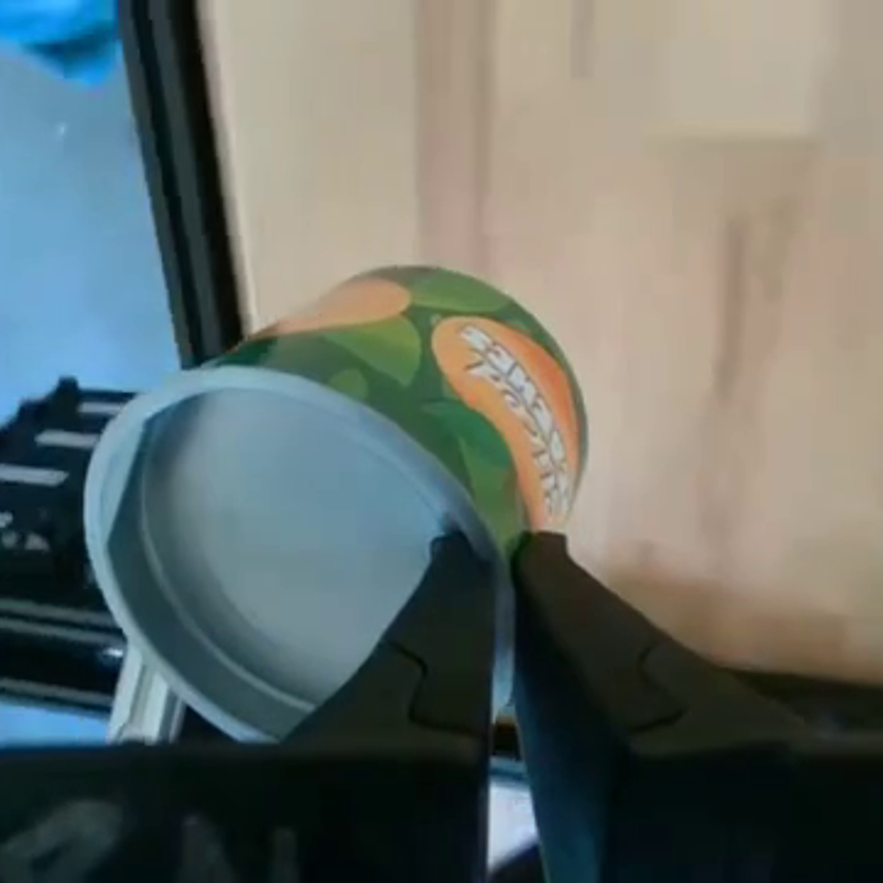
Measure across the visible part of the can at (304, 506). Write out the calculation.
Physical size ≈ 7.9 cm
Opposite edges: (120, 624), (558, 344)
Size in the image = √((558 − 120)² + (624 − 344)²) = 520 px
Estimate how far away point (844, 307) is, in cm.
25.5
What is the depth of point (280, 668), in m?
0.127
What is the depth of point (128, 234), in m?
1.084
